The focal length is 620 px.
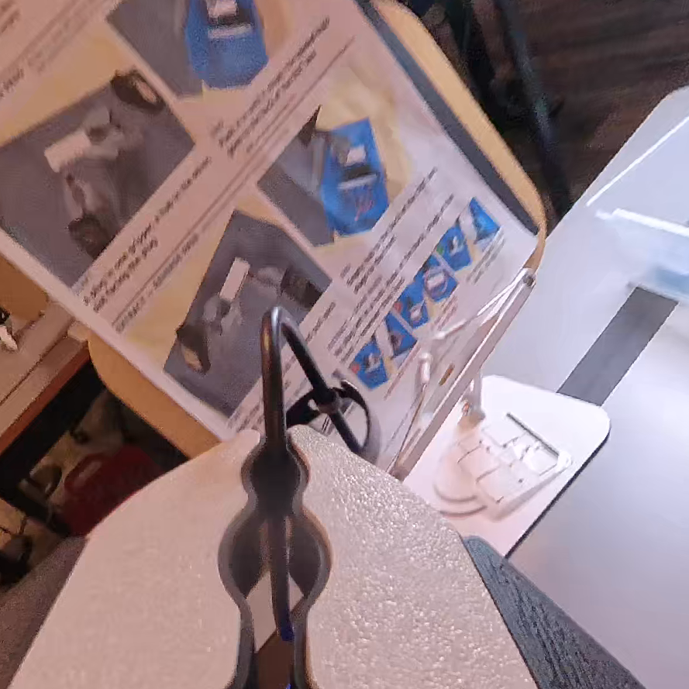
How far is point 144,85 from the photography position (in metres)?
0.397

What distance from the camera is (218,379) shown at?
393 mm

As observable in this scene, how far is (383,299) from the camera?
0.465 metres

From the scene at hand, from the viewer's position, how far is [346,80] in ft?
1.542

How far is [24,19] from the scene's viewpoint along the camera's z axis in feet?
1.207

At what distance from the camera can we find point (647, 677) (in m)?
0.407

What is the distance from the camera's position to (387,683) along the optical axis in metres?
0.067
